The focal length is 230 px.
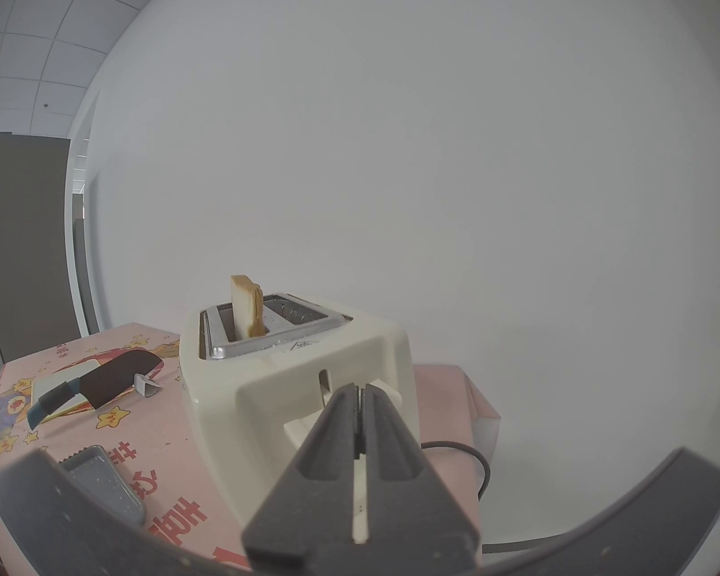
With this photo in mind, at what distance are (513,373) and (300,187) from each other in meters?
0.493

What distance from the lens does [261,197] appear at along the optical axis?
1.365 feet

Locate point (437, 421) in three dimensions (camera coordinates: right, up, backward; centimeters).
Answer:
(9.0, -15.8, -24.6)

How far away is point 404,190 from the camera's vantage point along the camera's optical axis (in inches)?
13.35

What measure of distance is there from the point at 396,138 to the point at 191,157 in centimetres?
52.3

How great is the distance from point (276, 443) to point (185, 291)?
67.2 centimetres

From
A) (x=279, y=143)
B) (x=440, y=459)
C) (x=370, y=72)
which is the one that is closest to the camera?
(x=440, y=459)

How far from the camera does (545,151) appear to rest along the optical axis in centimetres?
26.1

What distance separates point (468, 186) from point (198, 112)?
67.5 cm

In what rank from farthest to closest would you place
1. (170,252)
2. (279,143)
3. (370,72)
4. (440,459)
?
(170,252), (279,143), (370,72), (440,459)

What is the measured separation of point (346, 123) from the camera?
0.339 m

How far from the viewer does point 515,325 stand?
1.076 feet

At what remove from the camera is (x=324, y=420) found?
6.9 cm

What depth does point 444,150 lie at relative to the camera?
0.307m

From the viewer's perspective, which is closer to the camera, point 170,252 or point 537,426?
point 537,426

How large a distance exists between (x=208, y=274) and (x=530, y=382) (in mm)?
713

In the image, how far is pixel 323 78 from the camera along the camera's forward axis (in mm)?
329

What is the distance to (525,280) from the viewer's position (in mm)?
311

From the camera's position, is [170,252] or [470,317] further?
[170,252]

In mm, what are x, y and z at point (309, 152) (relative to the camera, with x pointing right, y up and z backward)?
(-90, 238, -368)

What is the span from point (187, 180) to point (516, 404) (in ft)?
2.919

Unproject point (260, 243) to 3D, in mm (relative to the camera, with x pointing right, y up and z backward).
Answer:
(-199, 86, -436)

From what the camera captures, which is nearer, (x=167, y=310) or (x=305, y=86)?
(x=305, y=86)
